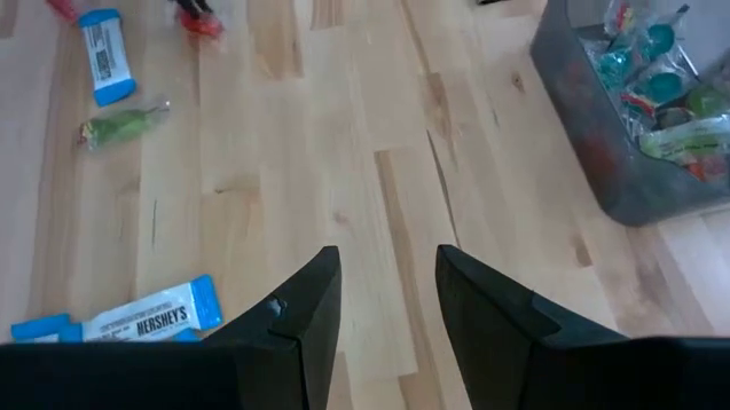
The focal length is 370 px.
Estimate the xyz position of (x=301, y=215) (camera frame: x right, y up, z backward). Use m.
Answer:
(-0.045, -0.008, -0.268)

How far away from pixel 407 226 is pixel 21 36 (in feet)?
1.240

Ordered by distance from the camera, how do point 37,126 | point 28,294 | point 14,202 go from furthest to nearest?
point 37,126, point 14,202, point 28,294

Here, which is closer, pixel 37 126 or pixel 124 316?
pixel 124 316

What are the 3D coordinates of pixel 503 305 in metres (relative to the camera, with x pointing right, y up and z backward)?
(0.026, -0.019, -0.071)

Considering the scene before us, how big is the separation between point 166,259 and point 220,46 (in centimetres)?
18.7

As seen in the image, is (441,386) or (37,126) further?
(37,126)

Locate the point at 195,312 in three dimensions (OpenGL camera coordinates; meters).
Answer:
(-0.109, -0.068, -0.238)

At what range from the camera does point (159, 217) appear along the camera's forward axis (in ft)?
0.879

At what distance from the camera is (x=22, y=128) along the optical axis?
294mm

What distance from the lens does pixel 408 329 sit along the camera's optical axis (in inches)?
9.49

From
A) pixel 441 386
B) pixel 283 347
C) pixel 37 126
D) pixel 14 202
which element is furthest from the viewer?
pixel 37 126

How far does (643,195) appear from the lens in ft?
0.736

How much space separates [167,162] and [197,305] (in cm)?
11.5

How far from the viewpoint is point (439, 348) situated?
0.777ft

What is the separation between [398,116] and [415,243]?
0.103m

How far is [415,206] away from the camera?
269 mm

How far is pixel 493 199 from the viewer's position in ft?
0.887

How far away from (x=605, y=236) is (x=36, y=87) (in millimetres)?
462

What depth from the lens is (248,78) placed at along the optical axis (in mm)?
309

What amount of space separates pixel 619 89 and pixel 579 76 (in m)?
0.047

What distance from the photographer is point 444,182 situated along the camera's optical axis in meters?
0.275
